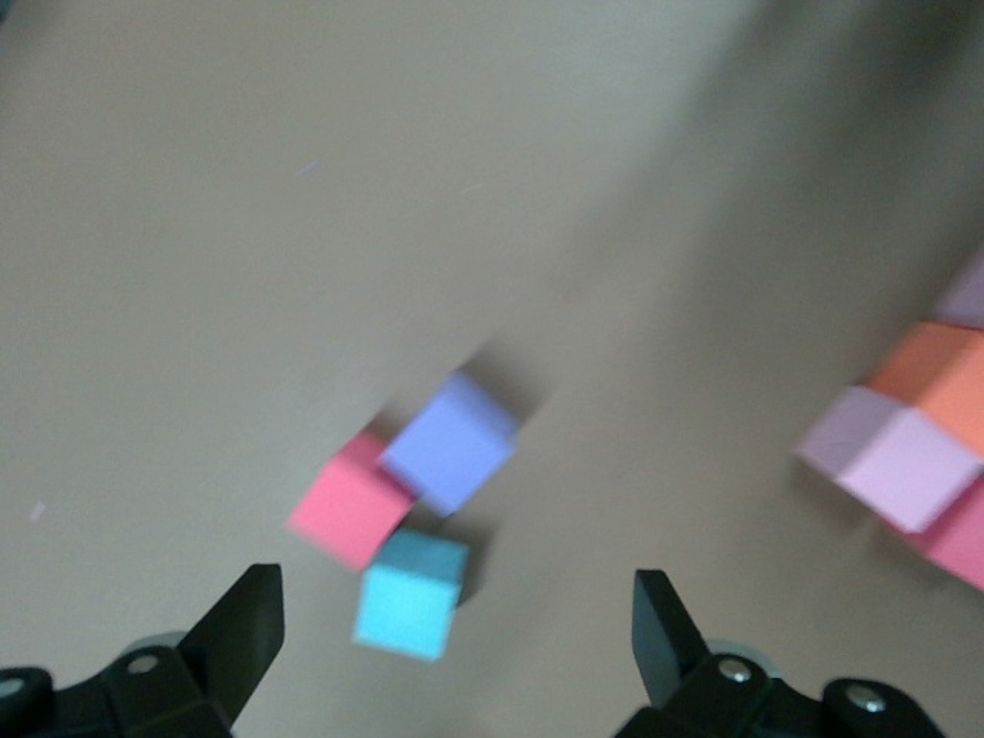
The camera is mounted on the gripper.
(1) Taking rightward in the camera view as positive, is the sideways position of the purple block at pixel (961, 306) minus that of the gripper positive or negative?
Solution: Positive.
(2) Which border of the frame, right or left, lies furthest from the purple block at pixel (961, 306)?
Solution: Left.
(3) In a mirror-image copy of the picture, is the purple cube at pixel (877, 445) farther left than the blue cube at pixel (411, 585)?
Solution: Yes.
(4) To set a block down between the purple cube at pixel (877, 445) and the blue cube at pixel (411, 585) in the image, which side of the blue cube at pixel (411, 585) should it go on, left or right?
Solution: Right.
